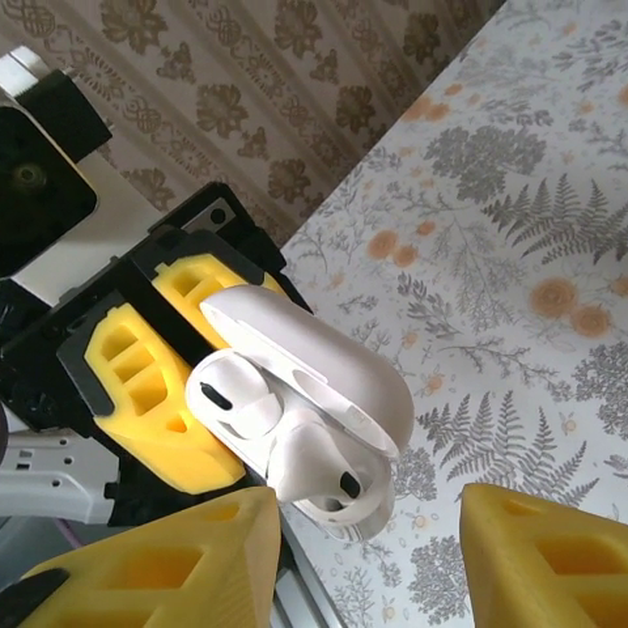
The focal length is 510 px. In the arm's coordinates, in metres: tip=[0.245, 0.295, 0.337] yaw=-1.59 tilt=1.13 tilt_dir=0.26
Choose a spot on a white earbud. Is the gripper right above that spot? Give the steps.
White earbud: at (236, 399)
Spot straight below the gripper: (626, 616)
Offset right in the image ≈ -0.031 m
Offset up in the image ≈ 0.026 m
Image right, in the arm's axes = (cos(yaw), sin(yaw)) = (cos(-1.59), sin(-1.59)) = (-0.019, -1.000)
Image up, in the arm's axes = (-sin(yaw), cos(yaw)) = (1.000, -0.019)
Move = offset right × image right + offset up × image up = -0.031 × (-0.019, -1.000) + 0.026 × (1.000, -0.019) = (0.027, 0.031) m
New position = tip + move = (0.245, 0.295) + (0.027, 0.031) = (0.272, 0.326) m
Length of the move = √(0.027² + 0.031²) = 0.041 m
Lined up (within 0.02 m)? 0.041 ≥ 0.02, so no
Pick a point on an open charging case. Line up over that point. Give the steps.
Open charging case: at (321, 465)
Spot straight below the gripper: (626, 616)
Offset right in the image ≈ -0.015 m
Offset up in the image ≈ 0.012 m
Image right, in the arm's axes = (cos(yaw), sin(yaw)) = (cos(-1.59), sin(-1.59)) = (-0.019, -1.000)
Image up, in the arm's axes = (-sin(yaw), cos(yaw)) = (1.000, -0.019)
Move = offset right × image right + offset up × image up = -0.015 × (-0.019, -1.000) + 0.012 × (1.000, -0.019) = (0.012, 0.015) m
New position = tip + move = (0.245, 0.295) + (0.012, 0.015) = (0.257, 0.310) m
Length of the move = √(0.012² + 0.015²) = 0.019 m
Already lined up (within 0.02 m)? 0.019 < 0.02, so yes
